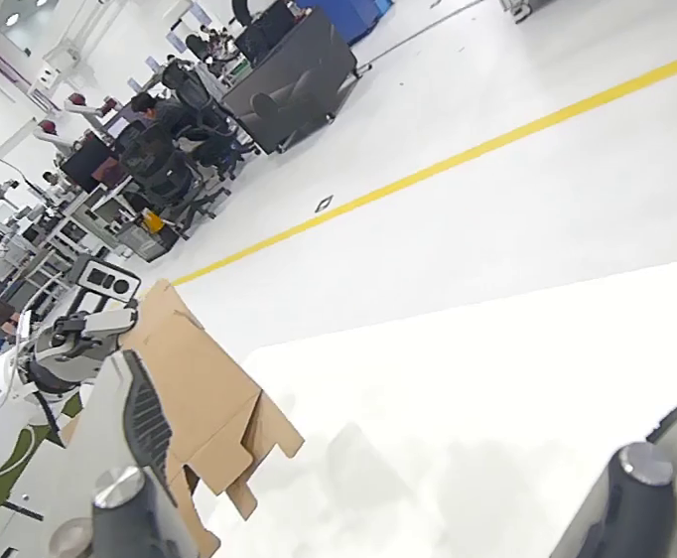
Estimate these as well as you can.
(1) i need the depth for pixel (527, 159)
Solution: approximately 1.858m
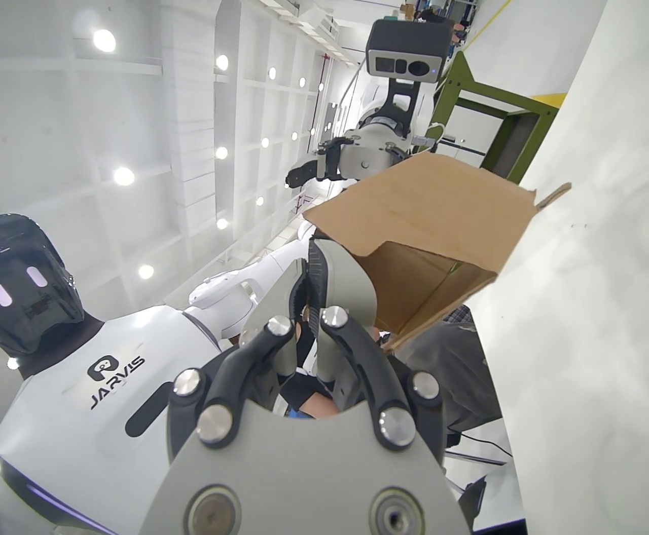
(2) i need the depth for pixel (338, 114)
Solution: approximately 6.339m
